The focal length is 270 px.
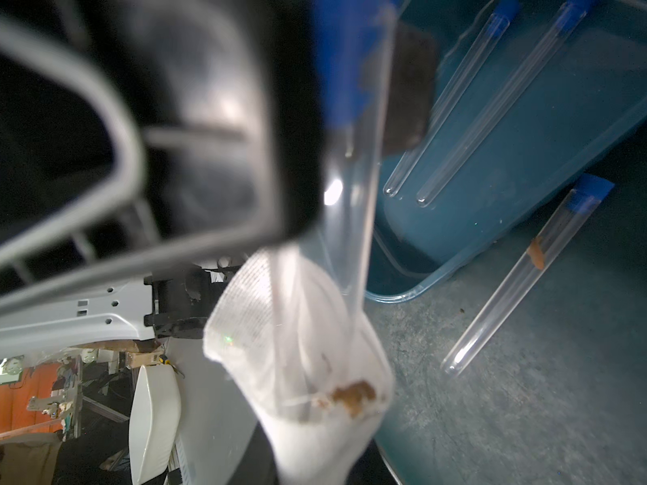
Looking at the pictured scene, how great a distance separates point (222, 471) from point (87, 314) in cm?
29.5

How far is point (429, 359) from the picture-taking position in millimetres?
238

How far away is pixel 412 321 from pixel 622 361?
123mm

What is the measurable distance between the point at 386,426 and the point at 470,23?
285 mm

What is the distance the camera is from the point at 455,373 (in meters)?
0.22

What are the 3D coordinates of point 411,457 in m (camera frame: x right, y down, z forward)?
(0.021, 0.049, 0.070)

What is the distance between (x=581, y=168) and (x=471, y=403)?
0.543 ft

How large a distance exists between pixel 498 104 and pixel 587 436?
212mm

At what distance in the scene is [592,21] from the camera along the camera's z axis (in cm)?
18.5

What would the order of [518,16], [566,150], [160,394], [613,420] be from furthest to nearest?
[160,394], [518,16], [566,150], [613,420]

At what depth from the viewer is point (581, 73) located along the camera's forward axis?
0.19 metres

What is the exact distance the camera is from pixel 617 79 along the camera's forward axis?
0.17 metres

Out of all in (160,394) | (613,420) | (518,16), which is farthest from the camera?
(160,394)

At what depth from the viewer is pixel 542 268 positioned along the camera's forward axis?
193 mm

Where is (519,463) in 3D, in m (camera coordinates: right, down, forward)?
(0.129, 0.138, 0.193)

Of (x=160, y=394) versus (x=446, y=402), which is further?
(x=160, y=394)

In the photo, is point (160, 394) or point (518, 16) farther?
point (160, 394)

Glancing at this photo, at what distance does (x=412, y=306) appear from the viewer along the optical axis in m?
0.25

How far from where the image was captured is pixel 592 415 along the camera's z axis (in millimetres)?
172

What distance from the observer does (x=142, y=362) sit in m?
0.66

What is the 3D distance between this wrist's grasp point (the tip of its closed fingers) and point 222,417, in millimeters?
473

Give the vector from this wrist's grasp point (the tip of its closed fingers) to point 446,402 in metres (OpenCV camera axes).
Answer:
(0.098, 0.070, 0.131)

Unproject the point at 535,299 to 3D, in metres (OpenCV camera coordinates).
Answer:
(0.142, 0.036, 0.194)

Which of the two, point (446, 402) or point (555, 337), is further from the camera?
point (446, 402)

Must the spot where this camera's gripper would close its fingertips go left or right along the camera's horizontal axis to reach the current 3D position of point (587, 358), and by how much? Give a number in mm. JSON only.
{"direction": "right", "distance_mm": 159}

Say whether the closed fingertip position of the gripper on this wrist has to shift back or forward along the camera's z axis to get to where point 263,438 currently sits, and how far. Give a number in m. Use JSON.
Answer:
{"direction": "back", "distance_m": 0.029}

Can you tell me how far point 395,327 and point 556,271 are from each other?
0.13m
